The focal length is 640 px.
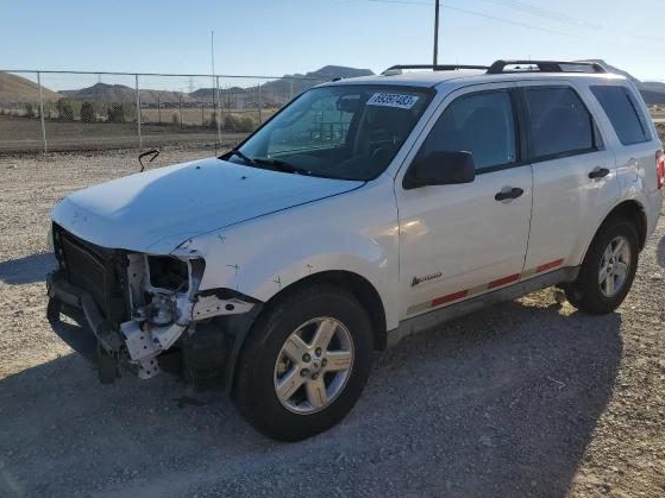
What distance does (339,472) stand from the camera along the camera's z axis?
3.26 meters

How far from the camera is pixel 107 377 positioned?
3269 mm

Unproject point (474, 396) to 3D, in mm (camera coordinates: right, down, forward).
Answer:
(902, 939, 4059)

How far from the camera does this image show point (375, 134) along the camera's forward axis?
413 cm

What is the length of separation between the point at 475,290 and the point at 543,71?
1.87 m

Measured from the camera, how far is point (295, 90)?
957 inches

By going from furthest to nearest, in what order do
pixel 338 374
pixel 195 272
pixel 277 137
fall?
pixel 277 137, pixel 338 374, pixel 195 272

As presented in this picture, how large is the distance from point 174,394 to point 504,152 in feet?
8.79

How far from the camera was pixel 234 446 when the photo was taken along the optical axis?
3.50 meters

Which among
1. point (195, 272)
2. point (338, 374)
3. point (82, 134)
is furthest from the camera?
point (82, 134)

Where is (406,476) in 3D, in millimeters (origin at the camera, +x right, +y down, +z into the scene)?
(373, 1150, 3232)

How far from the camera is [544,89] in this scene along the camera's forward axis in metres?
4.70

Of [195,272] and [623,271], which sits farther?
[623,271]

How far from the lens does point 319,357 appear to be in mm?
3444

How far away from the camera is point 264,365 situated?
3.18 meters

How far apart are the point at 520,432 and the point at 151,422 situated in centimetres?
212

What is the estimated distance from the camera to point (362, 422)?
3731 millimetres

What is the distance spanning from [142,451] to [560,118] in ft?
12.0

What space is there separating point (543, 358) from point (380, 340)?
1512 mm

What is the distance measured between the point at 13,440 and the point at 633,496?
127 inches

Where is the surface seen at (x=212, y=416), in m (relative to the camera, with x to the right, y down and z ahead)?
(-0.71, 0.99, 3.79)

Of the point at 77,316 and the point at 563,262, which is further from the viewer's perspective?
the point at 563,262
